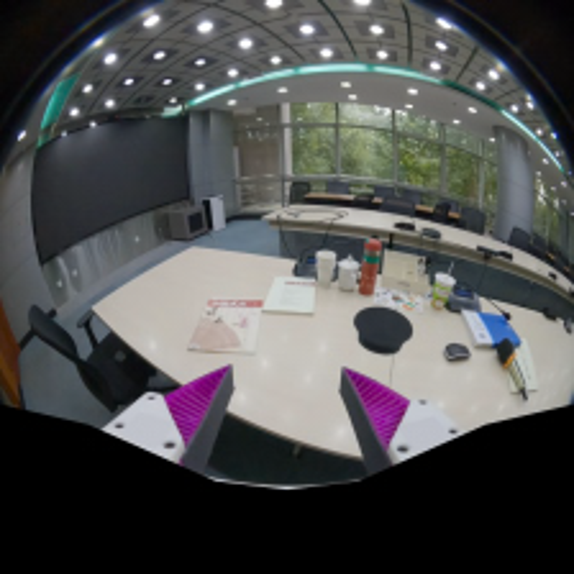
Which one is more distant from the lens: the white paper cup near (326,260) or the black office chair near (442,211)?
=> I think the black office chair.
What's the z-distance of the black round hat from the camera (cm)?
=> It's 67.2 cm away.
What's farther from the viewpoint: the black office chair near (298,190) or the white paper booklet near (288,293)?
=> The black office chair is further away.
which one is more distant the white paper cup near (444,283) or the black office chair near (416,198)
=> That's the black office chair.
